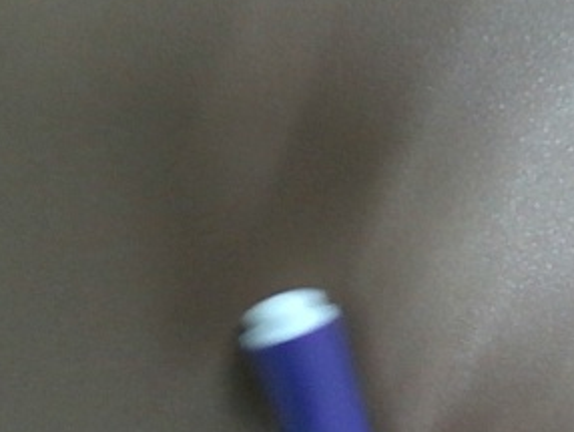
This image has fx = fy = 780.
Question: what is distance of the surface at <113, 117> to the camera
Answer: 140 mm.

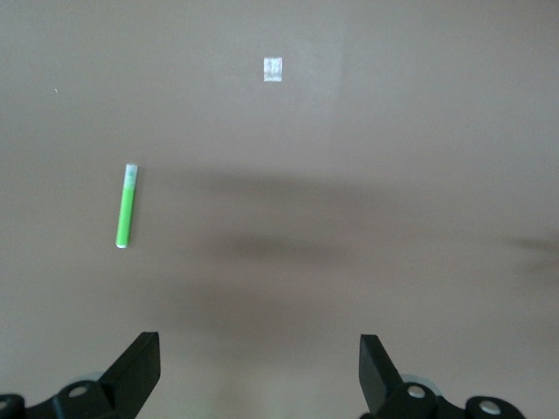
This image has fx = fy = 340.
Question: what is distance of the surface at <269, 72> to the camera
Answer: 455 mm.

